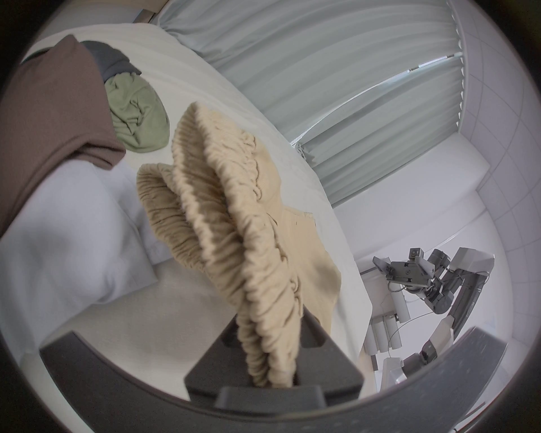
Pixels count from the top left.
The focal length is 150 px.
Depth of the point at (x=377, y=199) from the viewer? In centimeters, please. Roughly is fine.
roughly 189 centimeters
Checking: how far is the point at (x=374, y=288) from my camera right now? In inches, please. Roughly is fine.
roughly 77 inches
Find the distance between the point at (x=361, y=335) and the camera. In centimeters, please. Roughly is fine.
roughly 42 centimeters
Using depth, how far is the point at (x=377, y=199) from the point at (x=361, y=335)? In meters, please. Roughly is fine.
roughly 2.06 meters
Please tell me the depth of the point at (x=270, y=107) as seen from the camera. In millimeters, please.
roughly 967 millimeters
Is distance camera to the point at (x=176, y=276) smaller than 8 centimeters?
no
